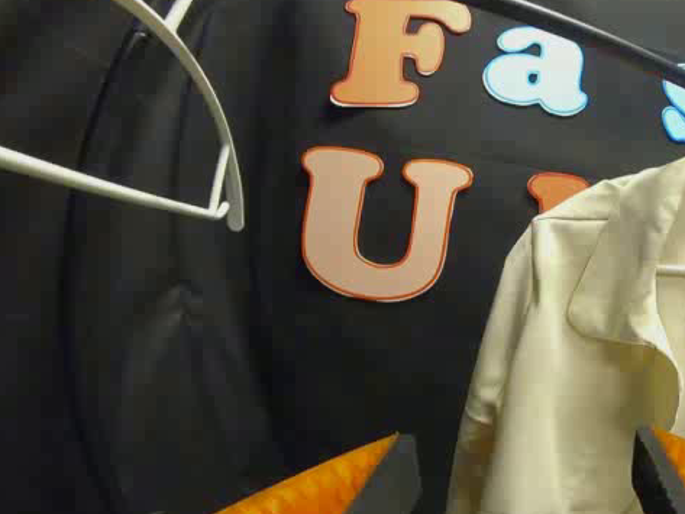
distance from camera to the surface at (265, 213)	99 centimeters.
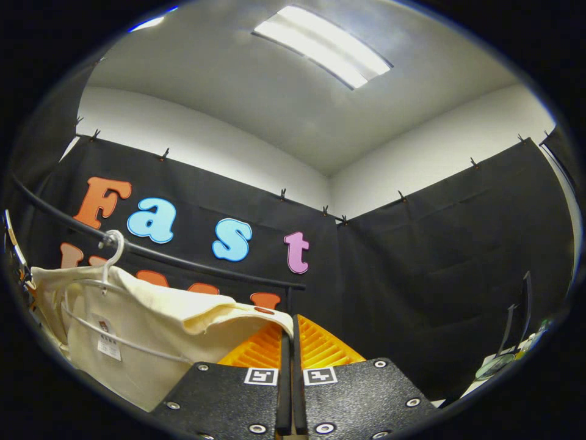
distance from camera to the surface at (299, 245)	128 centimeters.
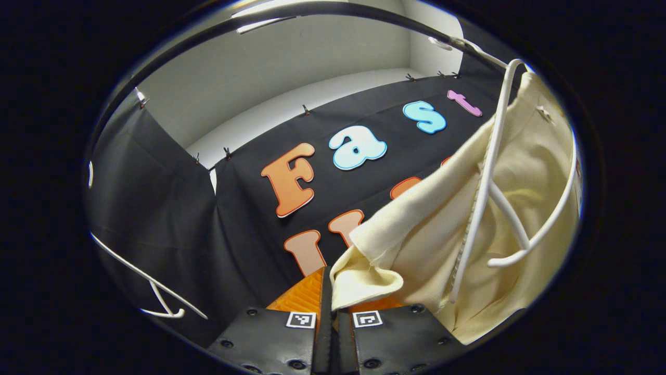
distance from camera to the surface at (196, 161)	78 centimeters.
